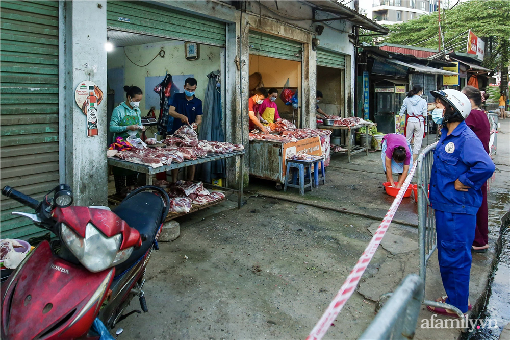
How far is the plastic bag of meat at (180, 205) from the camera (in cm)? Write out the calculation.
Edge pixels: (170, 205), (191, 205)
Physical size ≈ 31.5 cm
Size in the image = 191 − 170 = 21 px
Focal length ≈ 370 px
Distance = focal length × physical size / size in the image = 370 × 31.5 / 21 = 555.0 cm
